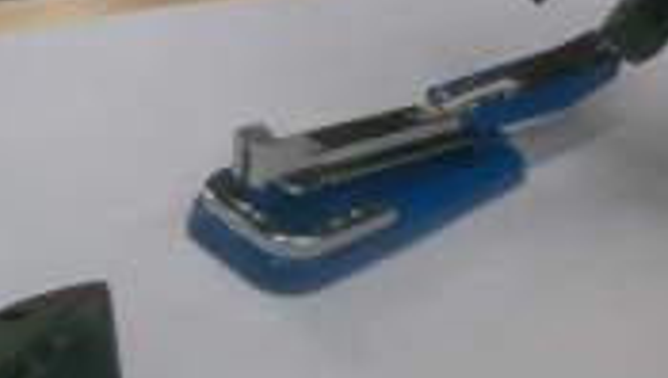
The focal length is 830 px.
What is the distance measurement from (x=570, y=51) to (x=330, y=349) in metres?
0.201

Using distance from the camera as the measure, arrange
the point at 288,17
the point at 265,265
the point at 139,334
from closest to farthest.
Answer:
the point at 139,334 < the point at 265,265 < the point at 288,17

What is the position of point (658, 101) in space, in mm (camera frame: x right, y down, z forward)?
(171, -47, 425)

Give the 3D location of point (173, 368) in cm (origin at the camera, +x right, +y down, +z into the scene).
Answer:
(-4.2, 4.7, 22.0)

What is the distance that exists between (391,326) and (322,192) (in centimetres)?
5.0

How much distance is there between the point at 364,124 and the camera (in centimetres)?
29.0

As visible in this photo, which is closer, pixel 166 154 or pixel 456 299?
pixel 456 299

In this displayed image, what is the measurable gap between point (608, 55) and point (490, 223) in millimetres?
123

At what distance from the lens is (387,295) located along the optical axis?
0.840 ft

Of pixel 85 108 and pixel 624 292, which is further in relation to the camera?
pixel 85 108

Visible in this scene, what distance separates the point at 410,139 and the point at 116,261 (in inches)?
4.25

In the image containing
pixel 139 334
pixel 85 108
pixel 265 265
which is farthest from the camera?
pixel 85 108

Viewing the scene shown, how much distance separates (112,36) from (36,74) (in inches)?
2.20

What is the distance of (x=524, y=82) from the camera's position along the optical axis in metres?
0.338

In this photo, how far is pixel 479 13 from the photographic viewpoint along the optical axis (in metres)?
0.518

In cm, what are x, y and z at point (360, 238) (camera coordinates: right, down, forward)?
(0.9, 1.6, 26.5)

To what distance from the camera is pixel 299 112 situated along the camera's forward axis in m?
0.364

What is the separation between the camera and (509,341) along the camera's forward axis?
0.790 feet

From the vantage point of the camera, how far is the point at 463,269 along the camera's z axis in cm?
27.3

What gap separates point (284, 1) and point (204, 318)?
11.43 inches

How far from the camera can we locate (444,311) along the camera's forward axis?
25.1 centimetres

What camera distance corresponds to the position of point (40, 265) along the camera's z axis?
0.254 metres

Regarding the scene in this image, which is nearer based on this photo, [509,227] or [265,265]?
[265,265]
